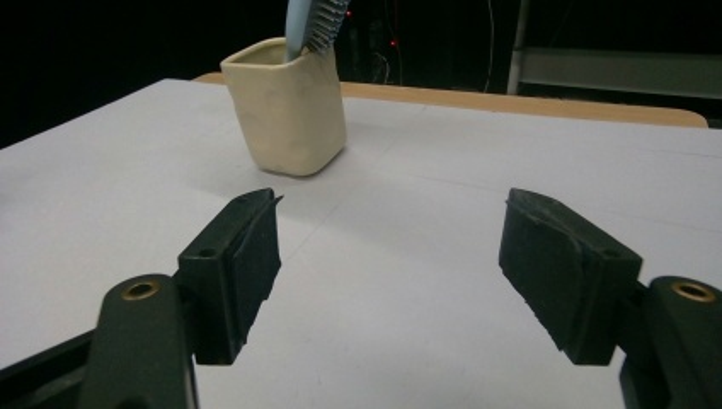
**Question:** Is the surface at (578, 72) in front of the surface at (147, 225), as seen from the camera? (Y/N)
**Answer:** N.

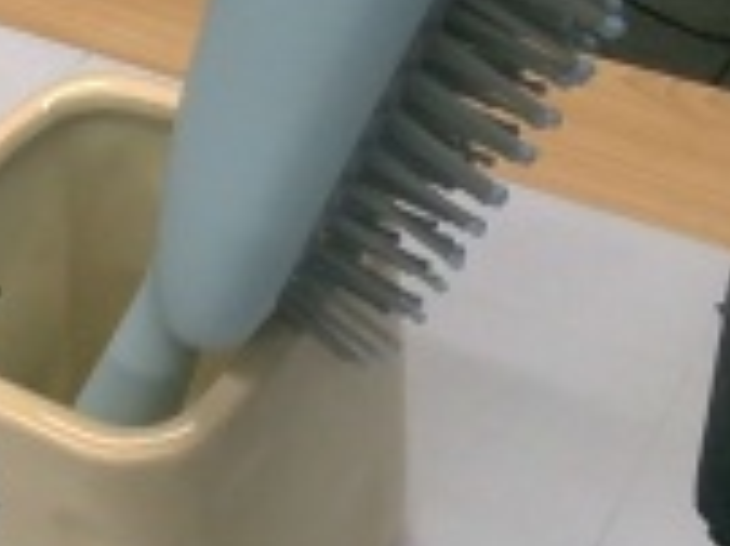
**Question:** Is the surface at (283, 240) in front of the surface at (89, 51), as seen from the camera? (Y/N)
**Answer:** Y.

